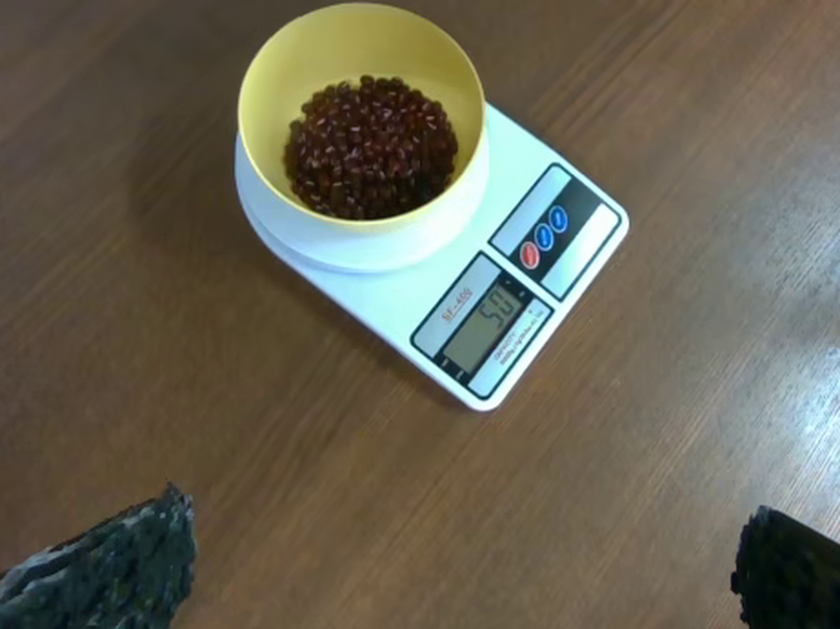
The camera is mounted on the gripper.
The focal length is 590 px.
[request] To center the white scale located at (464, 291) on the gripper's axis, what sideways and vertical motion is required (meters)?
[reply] left: 0.006 m and down: 0.057 m
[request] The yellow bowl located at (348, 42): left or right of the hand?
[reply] left
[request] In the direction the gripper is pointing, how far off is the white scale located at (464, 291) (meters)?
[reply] ~0.241 m
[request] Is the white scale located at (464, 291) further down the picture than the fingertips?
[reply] no
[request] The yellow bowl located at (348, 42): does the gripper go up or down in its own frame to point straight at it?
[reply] up
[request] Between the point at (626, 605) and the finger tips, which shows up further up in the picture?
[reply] the finger tips
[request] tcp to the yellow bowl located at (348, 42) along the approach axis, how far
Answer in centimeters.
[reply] ~28.0 cm
